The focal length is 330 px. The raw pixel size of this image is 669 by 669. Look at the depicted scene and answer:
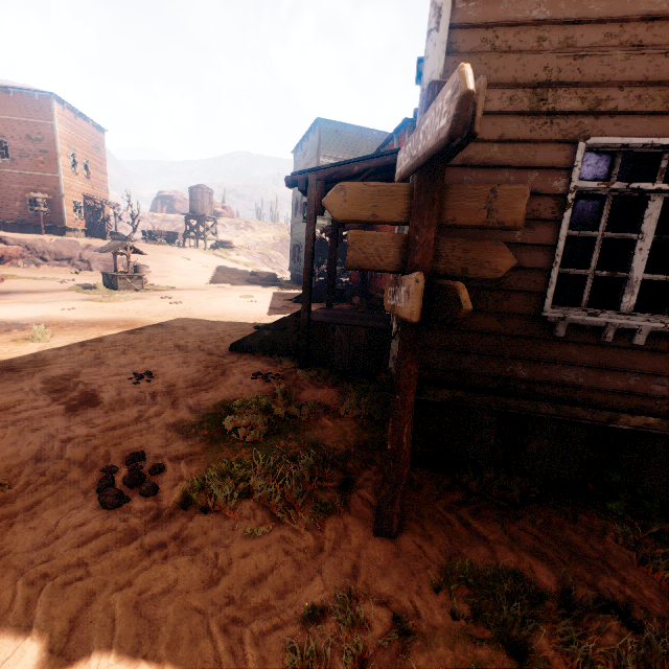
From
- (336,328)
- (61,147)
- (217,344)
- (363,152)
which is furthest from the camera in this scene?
(61,147)

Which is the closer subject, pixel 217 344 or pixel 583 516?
pixel 583 516

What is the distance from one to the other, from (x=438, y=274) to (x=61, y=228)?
37416 millimetres

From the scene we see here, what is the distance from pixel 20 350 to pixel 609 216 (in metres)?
14.9

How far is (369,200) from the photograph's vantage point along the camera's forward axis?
2381mm

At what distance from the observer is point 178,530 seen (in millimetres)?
2662

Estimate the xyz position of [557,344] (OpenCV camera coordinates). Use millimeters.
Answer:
(2120, 94, 3178)

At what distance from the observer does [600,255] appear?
973 cm

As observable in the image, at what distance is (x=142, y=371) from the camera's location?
607 cm

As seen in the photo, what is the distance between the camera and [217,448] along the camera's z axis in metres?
3.81

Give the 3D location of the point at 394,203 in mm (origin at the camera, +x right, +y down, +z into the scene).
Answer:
(420, -917, 2338)

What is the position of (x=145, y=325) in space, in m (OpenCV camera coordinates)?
(-5.35, -0.25, 9.49)

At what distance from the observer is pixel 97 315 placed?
10336 mm

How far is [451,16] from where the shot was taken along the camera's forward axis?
111 inches

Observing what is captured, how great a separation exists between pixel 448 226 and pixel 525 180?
1.29m

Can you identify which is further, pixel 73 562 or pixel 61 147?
pixel 61 147

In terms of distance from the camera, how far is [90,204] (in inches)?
1283

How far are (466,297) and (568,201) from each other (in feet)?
5.97

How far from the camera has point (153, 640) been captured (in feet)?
6.25

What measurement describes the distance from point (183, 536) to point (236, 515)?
409 millimetres

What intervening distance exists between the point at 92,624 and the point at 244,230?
176ft

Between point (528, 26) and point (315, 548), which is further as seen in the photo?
point (528, 26)

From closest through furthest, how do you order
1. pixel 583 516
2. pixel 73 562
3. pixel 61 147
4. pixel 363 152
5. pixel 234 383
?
pixel 73 562
pixel 583 516
pixel 234 383
pixel 363 152
pixel 61 147
